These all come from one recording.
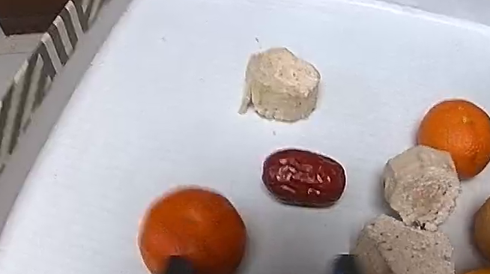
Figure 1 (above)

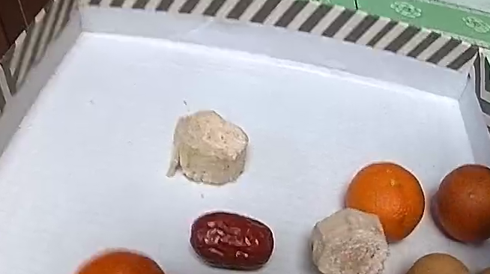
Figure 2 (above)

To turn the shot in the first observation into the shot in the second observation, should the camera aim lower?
no
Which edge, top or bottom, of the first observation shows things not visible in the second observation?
bottom
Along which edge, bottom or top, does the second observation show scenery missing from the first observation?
top
